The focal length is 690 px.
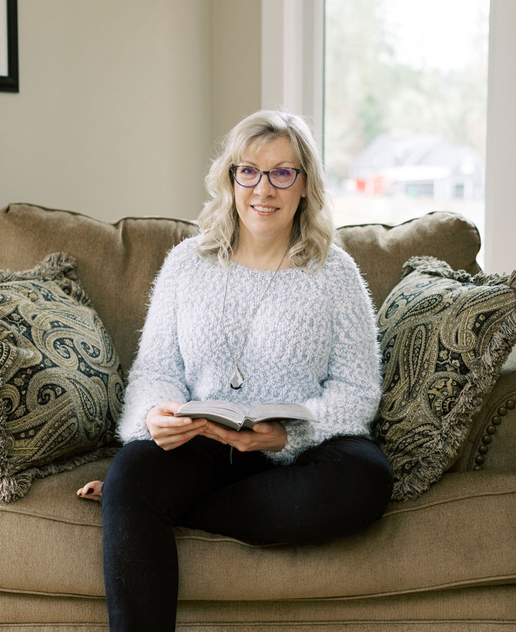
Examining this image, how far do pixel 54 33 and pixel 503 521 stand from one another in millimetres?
2207

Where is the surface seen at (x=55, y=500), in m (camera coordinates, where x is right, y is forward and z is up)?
(-0.42, 1.44, -0.38)

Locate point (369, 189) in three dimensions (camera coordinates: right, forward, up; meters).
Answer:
(0.46, 2.85, 0.52)

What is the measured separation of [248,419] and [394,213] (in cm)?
173

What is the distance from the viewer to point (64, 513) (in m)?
1.41

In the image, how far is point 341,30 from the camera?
9.34 ft

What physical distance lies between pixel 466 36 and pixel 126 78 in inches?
51.3

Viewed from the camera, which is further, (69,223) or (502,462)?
(69,223)

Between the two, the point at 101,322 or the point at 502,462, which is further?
the point at 101,322

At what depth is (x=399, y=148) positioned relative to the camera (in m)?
2.73

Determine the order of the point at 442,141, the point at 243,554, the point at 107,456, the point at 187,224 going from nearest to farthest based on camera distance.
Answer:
the point at 243,554
the point at 107,456
the point at 187,224
the point at 442,141

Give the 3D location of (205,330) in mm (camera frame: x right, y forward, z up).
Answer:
(-124, 1635, -34)

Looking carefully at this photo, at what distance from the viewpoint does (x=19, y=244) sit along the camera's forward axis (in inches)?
77.6

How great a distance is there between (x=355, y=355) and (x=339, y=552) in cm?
45

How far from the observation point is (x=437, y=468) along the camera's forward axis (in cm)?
147

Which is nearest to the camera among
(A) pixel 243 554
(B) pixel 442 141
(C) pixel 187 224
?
(A) pixel 243 554

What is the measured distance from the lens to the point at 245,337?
5.36 ft

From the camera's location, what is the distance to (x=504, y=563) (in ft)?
4.46

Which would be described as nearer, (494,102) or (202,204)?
(494,102)

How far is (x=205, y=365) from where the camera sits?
5.41 feet

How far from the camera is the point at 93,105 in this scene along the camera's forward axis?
266cm

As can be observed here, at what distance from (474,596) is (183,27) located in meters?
2.46

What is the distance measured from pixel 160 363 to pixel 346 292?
0.48 metres
